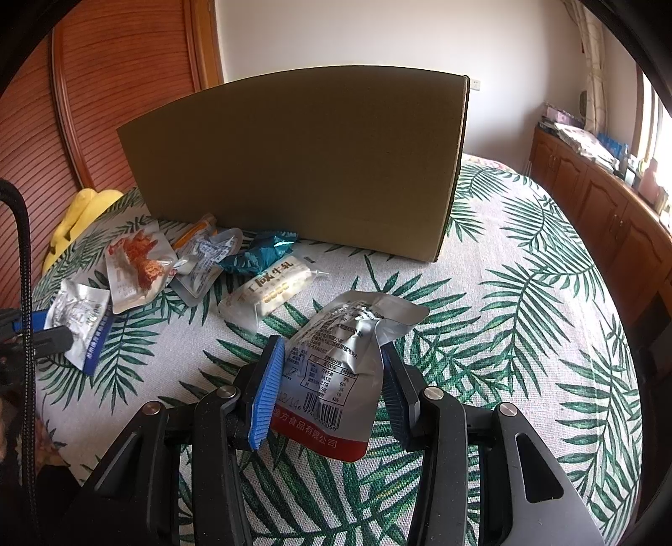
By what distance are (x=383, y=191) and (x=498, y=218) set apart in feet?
0.486

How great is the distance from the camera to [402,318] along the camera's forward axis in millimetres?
108

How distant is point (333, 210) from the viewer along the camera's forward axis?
0.535ft

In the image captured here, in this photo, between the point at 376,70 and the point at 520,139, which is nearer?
the point at 376,70

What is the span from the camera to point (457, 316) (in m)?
0.137

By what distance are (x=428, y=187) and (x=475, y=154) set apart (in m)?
2.048

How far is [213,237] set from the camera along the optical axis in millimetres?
177

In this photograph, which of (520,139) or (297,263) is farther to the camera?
(520,139)

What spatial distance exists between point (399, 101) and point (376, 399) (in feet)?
0.429

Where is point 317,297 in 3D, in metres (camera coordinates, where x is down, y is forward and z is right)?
(0.011, 0.155, -0.007)

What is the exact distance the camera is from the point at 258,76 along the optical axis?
10.6cm

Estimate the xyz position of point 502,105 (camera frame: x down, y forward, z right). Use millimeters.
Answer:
(-1259, 1242, 1260)

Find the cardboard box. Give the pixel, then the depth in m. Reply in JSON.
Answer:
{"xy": [303, 164], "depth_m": 0.144}

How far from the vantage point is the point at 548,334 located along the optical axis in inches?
4.64

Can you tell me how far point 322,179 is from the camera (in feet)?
0.487

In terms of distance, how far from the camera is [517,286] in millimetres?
148

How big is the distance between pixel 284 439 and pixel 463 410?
0.075 m

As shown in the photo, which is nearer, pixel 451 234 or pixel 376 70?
pixel 376 70
